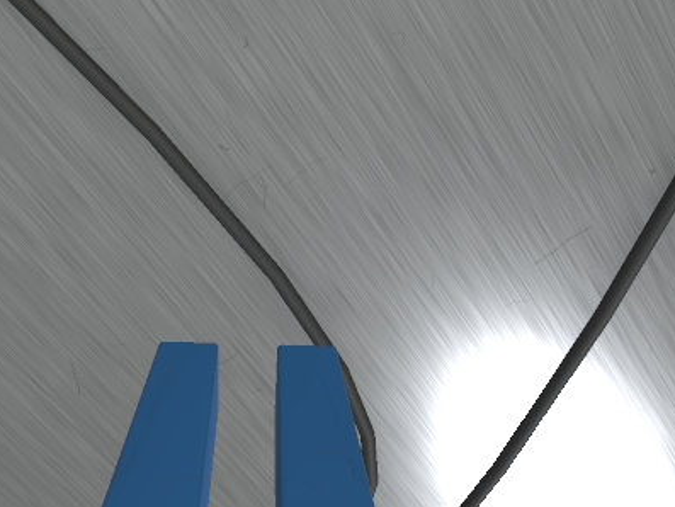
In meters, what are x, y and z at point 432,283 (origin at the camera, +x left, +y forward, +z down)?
(-0.020, 0.163, 0.006)

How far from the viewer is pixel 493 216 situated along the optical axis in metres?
0.16

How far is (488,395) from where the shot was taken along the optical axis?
0.18 metres

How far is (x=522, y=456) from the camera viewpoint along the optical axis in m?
0.19

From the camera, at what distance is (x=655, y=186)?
0.16 m

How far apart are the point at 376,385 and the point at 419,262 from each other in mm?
33

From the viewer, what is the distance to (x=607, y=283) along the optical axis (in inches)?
6.54

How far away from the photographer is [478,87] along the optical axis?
5.64 inches

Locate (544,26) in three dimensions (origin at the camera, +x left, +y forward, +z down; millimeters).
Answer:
(-38, 139, -42)

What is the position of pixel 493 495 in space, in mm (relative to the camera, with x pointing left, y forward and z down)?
(-38, 192, 60)

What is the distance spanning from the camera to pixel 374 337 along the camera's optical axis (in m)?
0.17

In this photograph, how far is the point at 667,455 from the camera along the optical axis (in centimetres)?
19.0

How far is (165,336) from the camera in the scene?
16.3 cm
